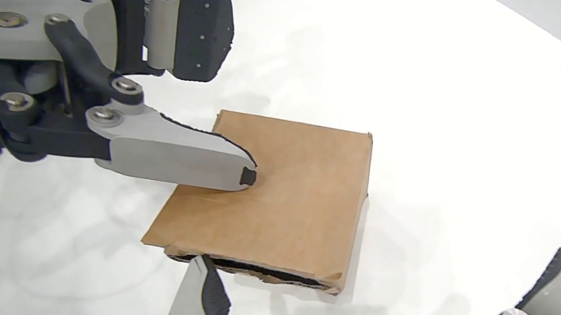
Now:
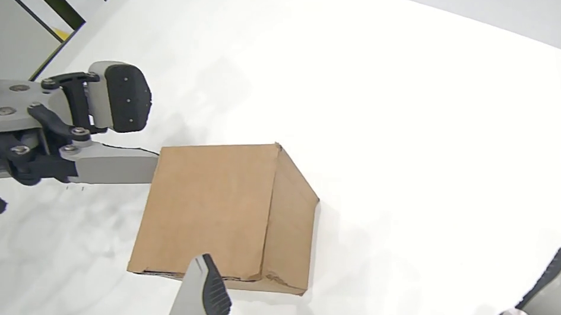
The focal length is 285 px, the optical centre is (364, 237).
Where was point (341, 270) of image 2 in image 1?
[385, 276]
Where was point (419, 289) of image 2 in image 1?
[463, 307]
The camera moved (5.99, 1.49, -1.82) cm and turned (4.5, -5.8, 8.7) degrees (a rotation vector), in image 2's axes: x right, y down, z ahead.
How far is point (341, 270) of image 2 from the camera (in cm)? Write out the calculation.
Match in image 1: (385, 276)
Lens distortion: small
With the camera's turn undone = (385, 276) rotated by (-4.5, 5.8, -8.7) degrees = (422, 294)
Disparity in x = 422 - 341 = 81 px
Pixels from centre = 422 - 364 = 58 px
Depth = (focal length * move right - pixels from centre * move ahead) / disparity = (285 * 5.99 - 58 * (-1.82)) / 81 = (1707.15 - (-105.56)) / 81 = 1812.71 / 81 = 22.4 cm
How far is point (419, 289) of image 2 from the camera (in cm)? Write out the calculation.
Match in image 1: (463, 307)
Lens distortion: small
With the camera's turn undone = (463, 307) rotated by (-4.5, 5.8, -8.7) degrees = (511, 316)
Disparity in x = 511 - 419 = 92 px
Pixels from centre = 511 - 364 = 147 px
Depth = (focal length * move right - pixels from centre * move ahead) / disparity = (285 * 5.99 - 147 * (-1.82)) / 92 = (1707.15 - (-267.54)) / 92 = 1974.69 / 92 = 21.5 cm
